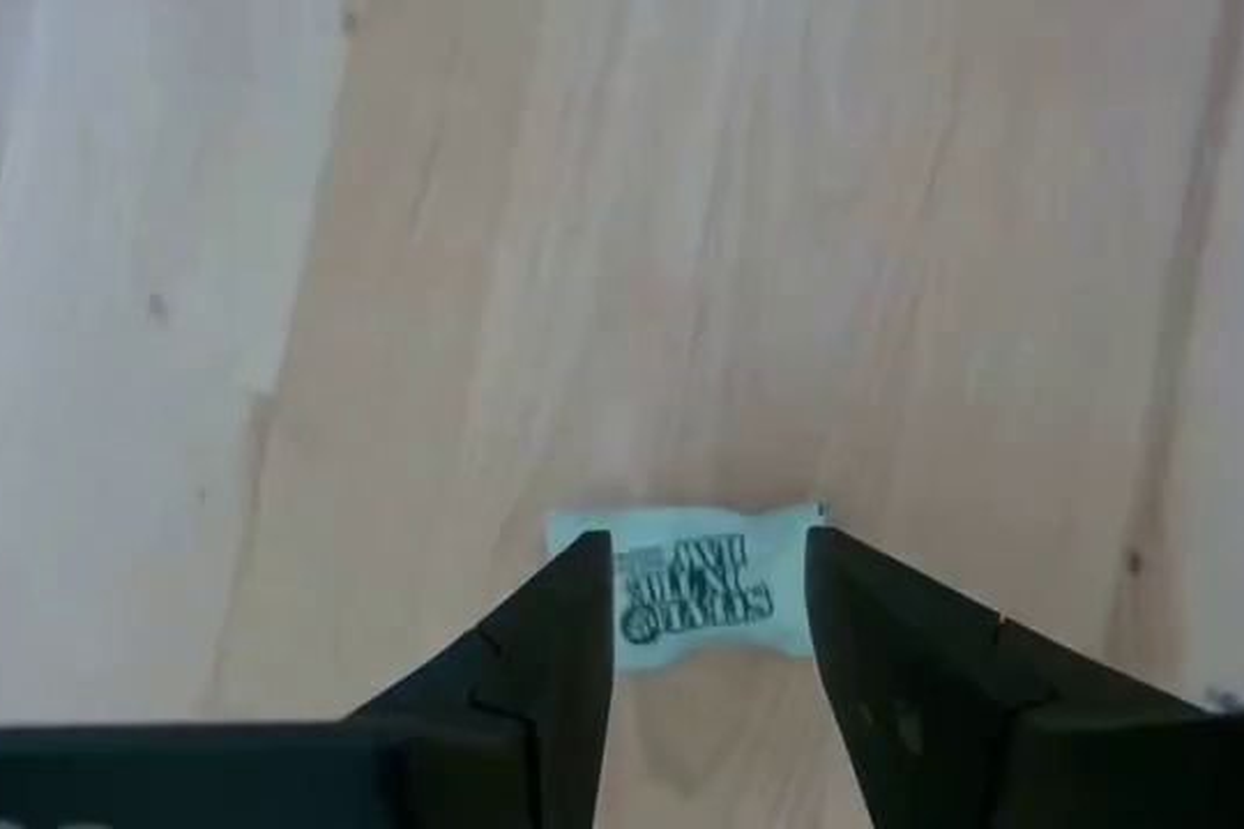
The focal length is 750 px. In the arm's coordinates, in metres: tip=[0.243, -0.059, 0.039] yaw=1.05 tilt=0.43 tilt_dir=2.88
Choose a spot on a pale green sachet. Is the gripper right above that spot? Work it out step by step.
Pale green sachet: at (708, 563)
Where the gripper would land: (711, 527)
Gap right in the image ≈ -0.001 m
Gap up in the image ≈ -0.008 m
Image right, in the arm's axes = (cos(yaw), sin(yaw)) = (cos(1.05), sin(1.05)) = (0.498, 0.867)
Image up, in the arm's axes = (-sin(yaw), cos(yaw)) = (-0.867, 0.498)
Move = gap right × image right + gap up × image up = -0.001 × (0.498, 0.867) + (-0.008) × (-0.867, 0.498) = (0.006, -0.005) m
Goal = tip + move = (0.243, -0.059) + (0.006, -0.005) = (0.249, -0.064) m
Length of the move = √(0.006² + (-0.005)²) = 0.008 m
Lined up (within 0.02 m)? 0.008 < 0.02, so yes
